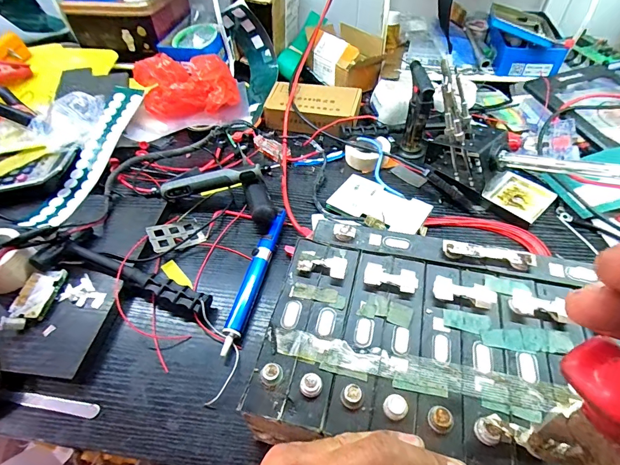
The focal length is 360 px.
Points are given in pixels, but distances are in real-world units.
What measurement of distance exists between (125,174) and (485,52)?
63.6cm

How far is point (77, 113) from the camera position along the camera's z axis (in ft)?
1.709

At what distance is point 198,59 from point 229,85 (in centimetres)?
6.1

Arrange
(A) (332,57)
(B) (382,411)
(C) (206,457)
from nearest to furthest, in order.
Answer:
1. (B) (382,411)
2. (C) (206,457)
3. (A) (332,57)

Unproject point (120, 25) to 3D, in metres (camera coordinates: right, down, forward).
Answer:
(-0.336, -0.366, 0.631)

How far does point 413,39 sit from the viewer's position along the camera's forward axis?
680 mm

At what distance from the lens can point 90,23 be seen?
0.641 m

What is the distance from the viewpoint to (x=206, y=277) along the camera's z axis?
1.382 feet

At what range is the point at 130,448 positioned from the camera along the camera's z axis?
308 mm

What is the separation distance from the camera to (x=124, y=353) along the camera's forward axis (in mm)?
362

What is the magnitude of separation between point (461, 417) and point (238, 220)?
1.134ft

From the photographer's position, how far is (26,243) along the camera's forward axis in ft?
1.251

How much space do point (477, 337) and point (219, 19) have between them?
0.652 meters

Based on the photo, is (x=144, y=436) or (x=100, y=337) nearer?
(x=144, y=436)

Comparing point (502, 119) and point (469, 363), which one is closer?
point (469, 363)

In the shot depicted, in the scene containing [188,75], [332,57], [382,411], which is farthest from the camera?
[332,57]

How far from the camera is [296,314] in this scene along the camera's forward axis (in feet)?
0.907

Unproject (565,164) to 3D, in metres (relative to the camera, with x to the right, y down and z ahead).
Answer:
(0.287, -0.076, 0.401)

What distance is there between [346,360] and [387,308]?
5.3 centimetres

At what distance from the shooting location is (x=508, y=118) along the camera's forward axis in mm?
582

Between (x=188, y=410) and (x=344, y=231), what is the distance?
21.7cm

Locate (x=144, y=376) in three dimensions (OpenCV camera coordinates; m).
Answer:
(-0.161, 0.140, 0.346)
